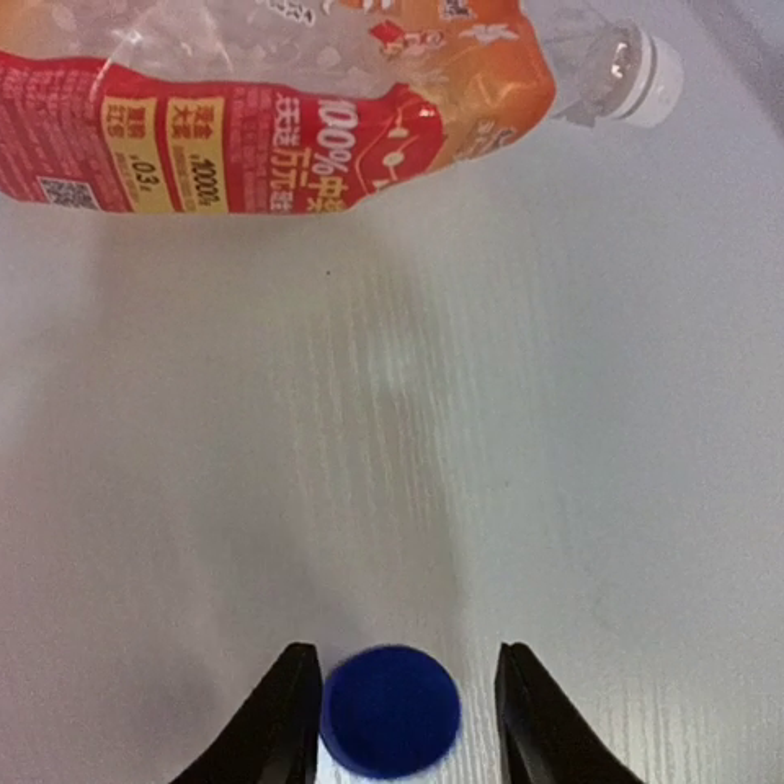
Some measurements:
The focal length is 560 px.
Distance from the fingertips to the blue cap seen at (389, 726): 1.1 cm.
